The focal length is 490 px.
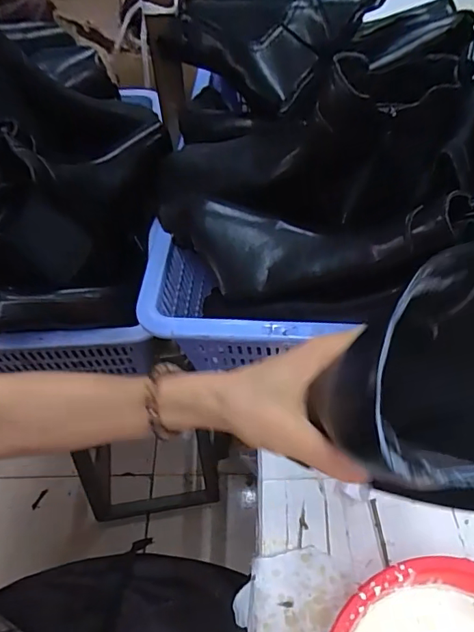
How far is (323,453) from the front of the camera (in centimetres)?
26.2

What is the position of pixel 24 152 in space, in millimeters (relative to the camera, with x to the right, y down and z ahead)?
(-174, -130, 480)

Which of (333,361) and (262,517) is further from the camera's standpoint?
(262,517)

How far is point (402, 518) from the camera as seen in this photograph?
42.7 cm

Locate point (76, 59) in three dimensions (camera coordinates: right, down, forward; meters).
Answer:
(-0.170, -0.274, 0.642)

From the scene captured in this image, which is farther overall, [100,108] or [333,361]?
[100,108]

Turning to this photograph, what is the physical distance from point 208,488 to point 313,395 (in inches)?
40.12

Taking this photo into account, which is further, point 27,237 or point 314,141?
point 27,237

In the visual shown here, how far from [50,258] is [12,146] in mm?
96

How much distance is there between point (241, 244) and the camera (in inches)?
16.41

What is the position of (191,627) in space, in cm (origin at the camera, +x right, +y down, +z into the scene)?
(-4.6, 32.7, 46.4)

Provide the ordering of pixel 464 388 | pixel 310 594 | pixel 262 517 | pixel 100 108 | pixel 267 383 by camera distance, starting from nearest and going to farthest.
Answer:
pixel 464 388, pixel 267 383, pixel 310 594, pixel 262 517, pixel 100 108

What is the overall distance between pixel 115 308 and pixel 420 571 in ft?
1.243

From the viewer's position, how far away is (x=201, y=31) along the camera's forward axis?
0.546 metres

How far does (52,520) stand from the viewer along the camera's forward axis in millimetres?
1200

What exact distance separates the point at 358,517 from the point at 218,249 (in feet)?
0.920

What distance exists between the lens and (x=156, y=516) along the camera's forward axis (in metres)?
1.183

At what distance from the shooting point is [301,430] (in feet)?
0.898

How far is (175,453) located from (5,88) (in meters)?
0.955

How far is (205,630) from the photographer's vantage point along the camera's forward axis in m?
0.469

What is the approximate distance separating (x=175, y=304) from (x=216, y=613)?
1.089ft

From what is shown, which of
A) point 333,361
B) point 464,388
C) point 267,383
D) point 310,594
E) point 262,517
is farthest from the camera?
point 262,517

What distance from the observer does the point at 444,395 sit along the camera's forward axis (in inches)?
9.59
